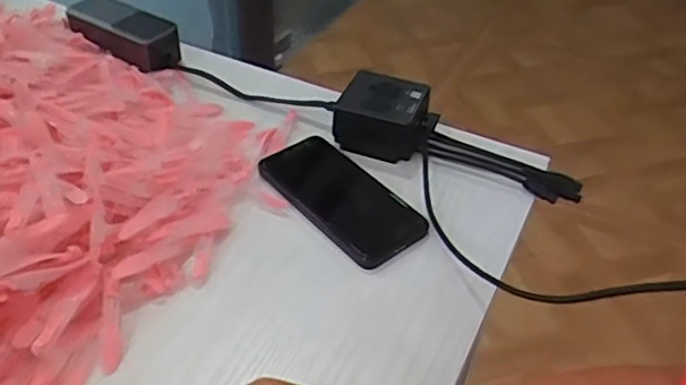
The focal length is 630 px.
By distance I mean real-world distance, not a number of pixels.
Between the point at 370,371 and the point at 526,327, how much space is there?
1.077 meters

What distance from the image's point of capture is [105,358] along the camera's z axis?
1.420ft

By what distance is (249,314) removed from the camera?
0.475 metres

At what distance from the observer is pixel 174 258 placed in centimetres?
49.2

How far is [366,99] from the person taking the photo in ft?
1.964

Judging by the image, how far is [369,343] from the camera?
1.495 ft

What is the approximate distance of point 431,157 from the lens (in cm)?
61.7

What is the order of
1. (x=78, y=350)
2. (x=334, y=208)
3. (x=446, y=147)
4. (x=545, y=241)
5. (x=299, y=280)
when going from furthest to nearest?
(x=545, y=241) → (x=446, y=147) → (x=334, y=208) → (x=299, y=280) → (x=78, y=350)

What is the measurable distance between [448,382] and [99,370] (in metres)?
0.239

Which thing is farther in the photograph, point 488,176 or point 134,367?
point 488,176

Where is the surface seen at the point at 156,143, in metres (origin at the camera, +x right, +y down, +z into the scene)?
(-0.170, -0.045, 0.577)

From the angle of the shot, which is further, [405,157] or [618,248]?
[618,248]

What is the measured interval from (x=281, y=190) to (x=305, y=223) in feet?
0.147

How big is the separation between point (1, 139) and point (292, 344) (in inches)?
11.58

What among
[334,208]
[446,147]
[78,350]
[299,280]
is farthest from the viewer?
[446,147]

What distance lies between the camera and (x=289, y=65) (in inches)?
98.11

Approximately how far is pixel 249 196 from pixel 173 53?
0.244m

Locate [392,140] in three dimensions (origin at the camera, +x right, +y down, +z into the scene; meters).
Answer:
(0.048, -0.051, 0.620)

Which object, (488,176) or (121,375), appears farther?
(488,176)

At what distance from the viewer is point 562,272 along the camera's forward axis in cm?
164.3

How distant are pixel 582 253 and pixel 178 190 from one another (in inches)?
55.23

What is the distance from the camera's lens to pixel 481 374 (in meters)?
1.420

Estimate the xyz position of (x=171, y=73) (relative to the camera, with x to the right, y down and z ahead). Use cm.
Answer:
(-18.7, -13.1, 69.0)
